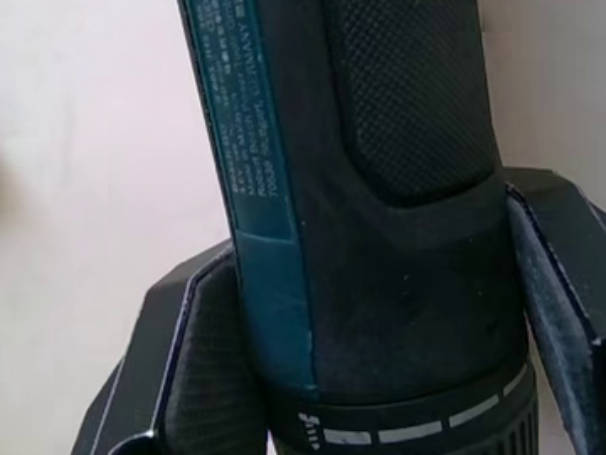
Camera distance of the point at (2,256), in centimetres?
about 19.4 centimetres
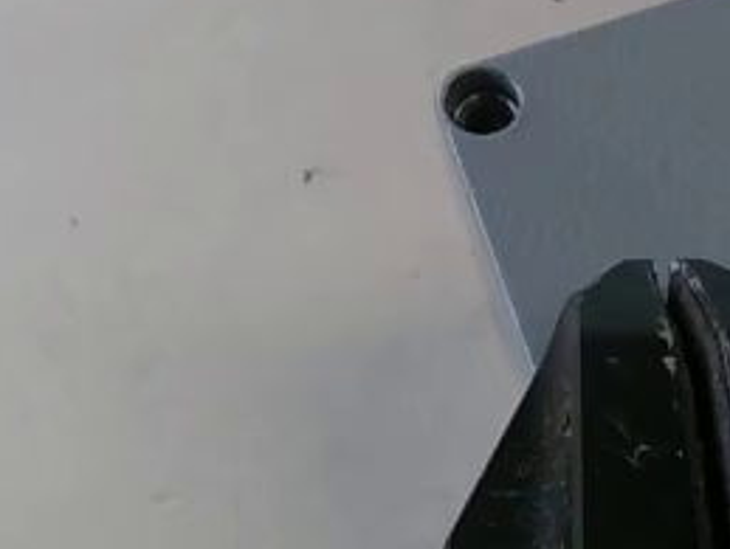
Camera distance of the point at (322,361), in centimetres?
about 16.4 centimetres
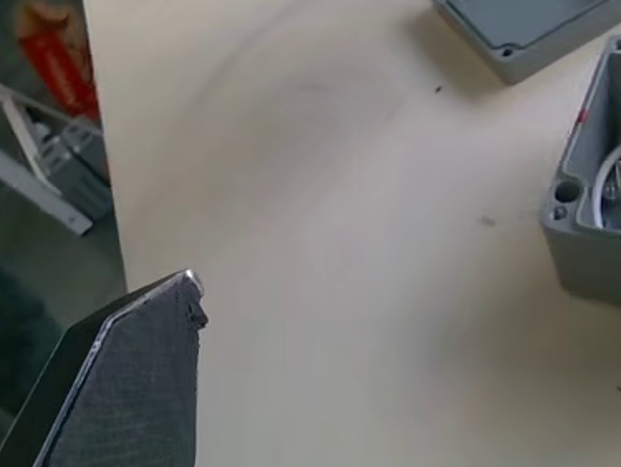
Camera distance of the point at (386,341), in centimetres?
about 22.1 centimetres
